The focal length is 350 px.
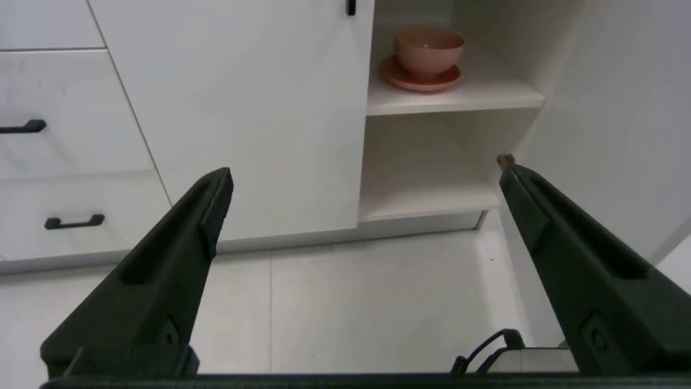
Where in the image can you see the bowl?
(429,49)

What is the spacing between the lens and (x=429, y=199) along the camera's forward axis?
0.863 meters

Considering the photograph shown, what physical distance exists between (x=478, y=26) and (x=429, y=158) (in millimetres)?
345

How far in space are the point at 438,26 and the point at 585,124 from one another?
0.589 m

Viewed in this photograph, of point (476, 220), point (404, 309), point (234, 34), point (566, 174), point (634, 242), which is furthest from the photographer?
point (476, 220)

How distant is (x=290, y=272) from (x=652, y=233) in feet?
2.258

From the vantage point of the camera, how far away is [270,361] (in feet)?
2.302

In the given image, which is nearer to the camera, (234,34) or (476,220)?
(234,34)

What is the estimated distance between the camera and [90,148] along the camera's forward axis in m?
0.600

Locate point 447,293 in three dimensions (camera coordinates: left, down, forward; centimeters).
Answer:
(-24.1, 21.3, 81.9)

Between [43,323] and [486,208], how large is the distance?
1.015 metres

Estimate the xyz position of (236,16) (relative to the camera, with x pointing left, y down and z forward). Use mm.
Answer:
(149, -259, 496)

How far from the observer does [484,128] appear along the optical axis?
35.49 inches

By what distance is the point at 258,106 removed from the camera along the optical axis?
0.587 m

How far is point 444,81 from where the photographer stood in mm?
707

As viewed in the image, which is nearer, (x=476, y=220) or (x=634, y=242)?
(x=634, y=242)

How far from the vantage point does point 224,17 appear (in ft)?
1.624

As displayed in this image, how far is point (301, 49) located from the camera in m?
0.535
